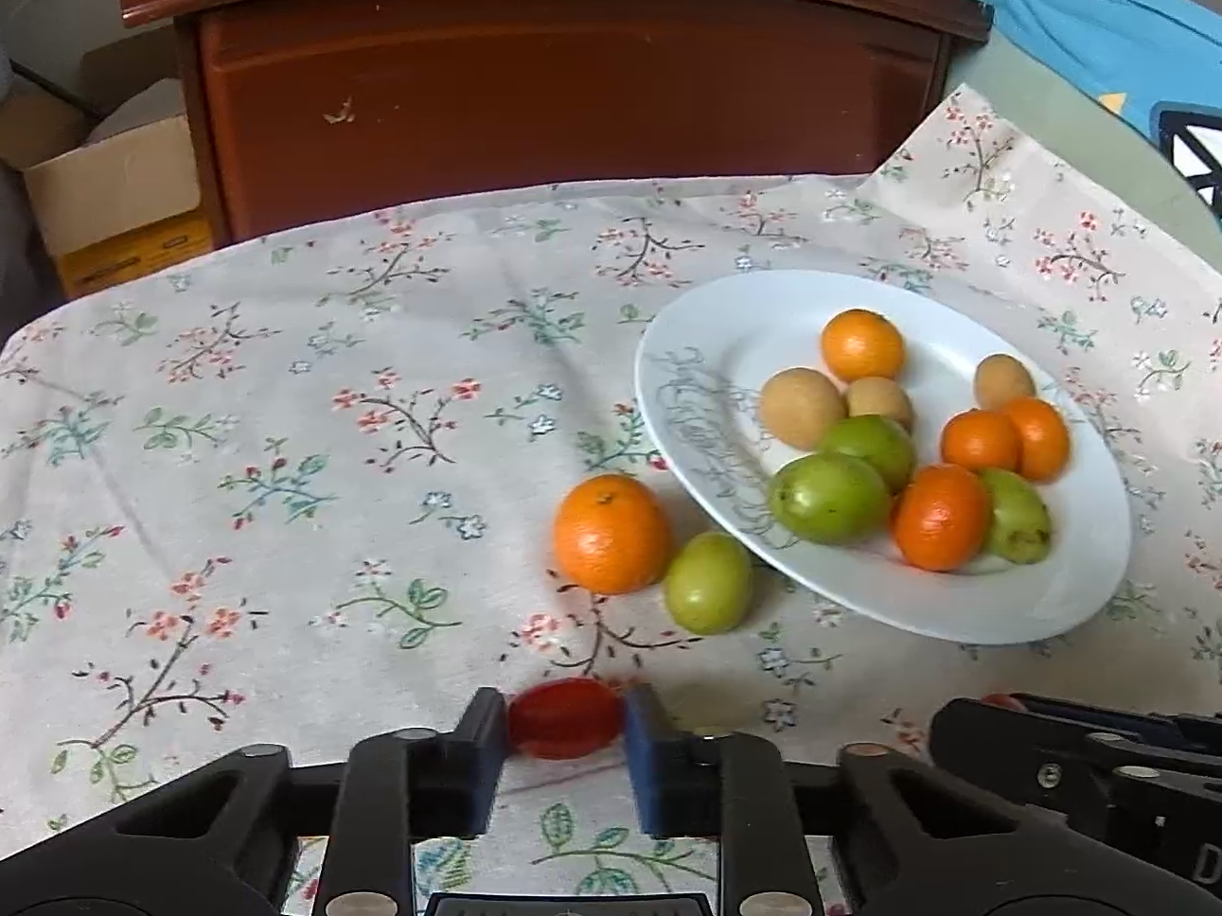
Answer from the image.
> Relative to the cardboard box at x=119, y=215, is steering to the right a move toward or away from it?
Away from
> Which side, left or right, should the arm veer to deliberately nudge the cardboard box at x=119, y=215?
Left
